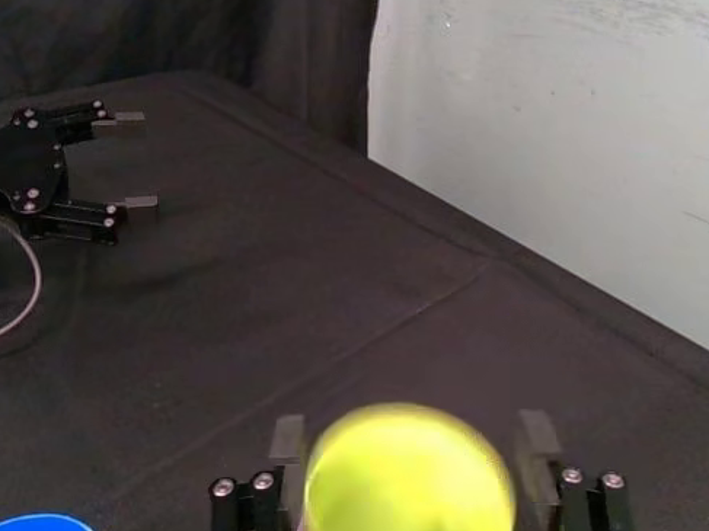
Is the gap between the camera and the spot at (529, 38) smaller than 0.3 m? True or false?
false
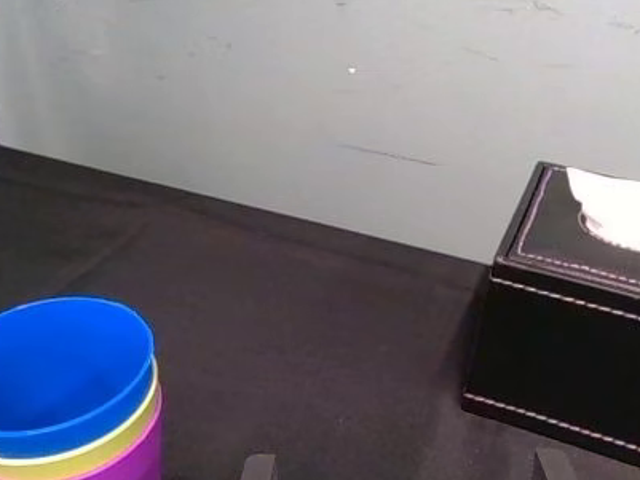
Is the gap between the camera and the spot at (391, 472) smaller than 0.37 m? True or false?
true
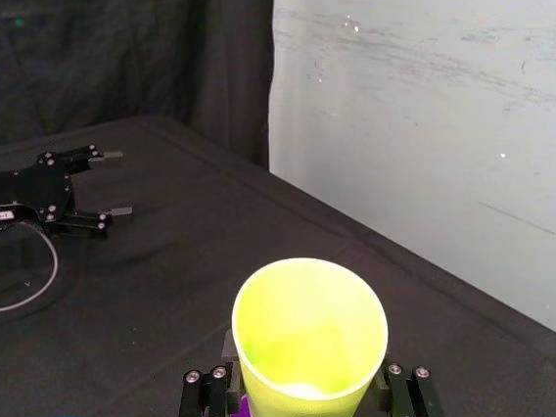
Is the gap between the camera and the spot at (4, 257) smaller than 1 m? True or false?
true
